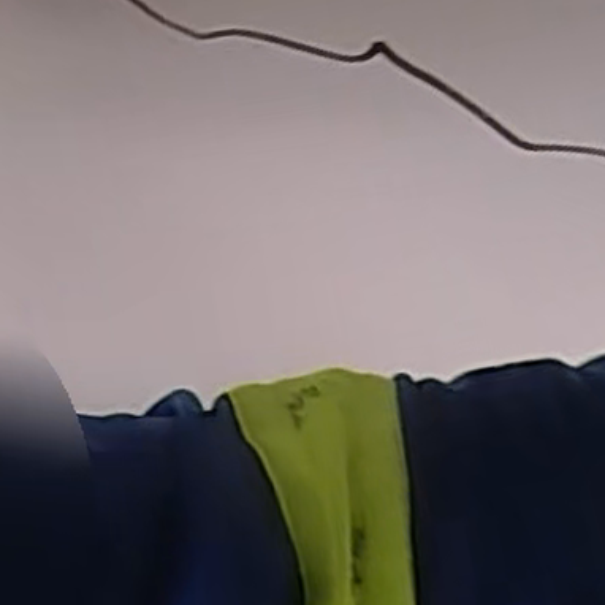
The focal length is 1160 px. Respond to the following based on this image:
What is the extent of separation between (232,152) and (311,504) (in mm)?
251

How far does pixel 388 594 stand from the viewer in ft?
0.926

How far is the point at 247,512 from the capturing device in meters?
0.266

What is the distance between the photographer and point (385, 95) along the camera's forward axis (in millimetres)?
452

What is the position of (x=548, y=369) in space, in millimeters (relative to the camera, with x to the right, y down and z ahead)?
(64, 17, 314)

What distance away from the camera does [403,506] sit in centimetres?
29.1

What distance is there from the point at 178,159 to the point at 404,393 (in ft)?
0.739

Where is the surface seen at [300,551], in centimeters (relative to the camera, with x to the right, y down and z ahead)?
(-0.1, 5.8, 27.4)

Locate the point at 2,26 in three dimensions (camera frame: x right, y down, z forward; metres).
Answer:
(-0.121, -0.112, 0.455)

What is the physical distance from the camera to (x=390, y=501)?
290 mm

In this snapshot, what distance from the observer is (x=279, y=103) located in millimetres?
474

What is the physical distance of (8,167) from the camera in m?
0.521

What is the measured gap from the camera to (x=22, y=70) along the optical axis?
1.582 ft

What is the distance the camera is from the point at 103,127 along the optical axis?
0.505 m
